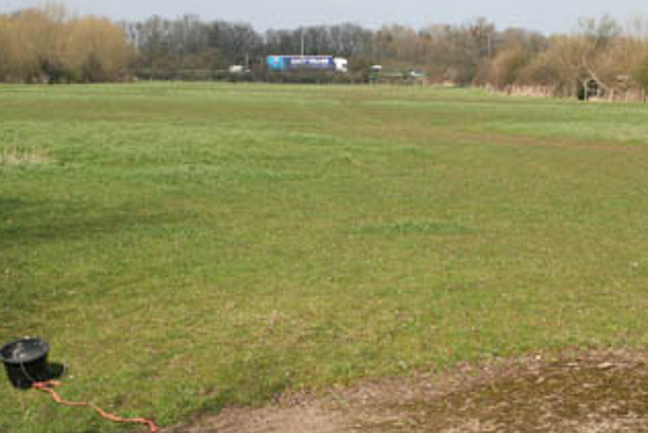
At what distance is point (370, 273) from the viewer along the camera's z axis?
14.9 meters

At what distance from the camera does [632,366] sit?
33.8 ft

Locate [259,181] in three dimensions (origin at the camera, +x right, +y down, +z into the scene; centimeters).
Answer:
(-176, -94, 2746)

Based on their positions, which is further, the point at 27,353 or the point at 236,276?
the point at 236,276

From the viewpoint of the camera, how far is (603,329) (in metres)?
11.7

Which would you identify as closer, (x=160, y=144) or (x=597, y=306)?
(x=597, y=306)

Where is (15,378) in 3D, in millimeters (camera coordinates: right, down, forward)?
(-2930, 1539, 9542)

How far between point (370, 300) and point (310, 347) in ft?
7.58

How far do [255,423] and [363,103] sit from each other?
71.7 m

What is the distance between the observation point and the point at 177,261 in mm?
15839

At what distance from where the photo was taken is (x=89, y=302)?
515 inches

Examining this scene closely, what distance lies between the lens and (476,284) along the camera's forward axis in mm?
14214

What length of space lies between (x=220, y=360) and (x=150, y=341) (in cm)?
112

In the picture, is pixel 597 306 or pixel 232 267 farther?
pixel 232 267

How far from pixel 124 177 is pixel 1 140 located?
997cm

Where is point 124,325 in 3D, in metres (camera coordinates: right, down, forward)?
(-2.39, 1.30, 12.03)

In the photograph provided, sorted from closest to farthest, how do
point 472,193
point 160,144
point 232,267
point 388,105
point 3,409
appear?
point 3,409 < point 232,267 < point 472,193 < point 160,144 < point 388,105

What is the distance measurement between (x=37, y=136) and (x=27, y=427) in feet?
101

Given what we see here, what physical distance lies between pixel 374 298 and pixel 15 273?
528 cm

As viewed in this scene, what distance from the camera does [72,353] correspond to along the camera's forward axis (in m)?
10.9

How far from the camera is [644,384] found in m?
9.70

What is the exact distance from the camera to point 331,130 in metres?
47.6

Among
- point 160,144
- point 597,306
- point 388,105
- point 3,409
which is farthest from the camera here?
point 388,105
